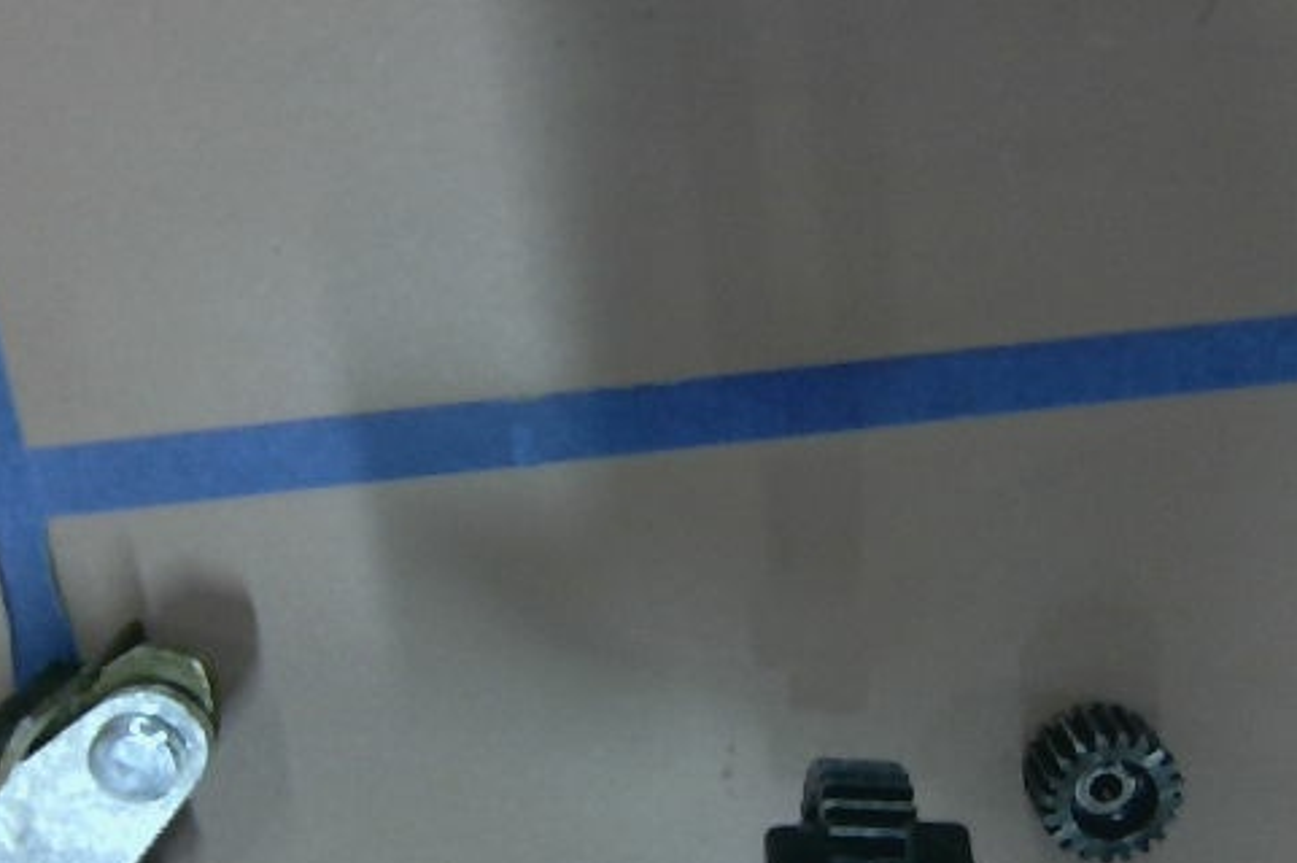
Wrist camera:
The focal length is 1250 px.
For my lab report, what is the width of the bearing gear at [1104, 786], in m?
About 0.021 m across.
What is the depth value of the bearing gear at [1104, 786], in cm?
Estimated at 18.9 cm.
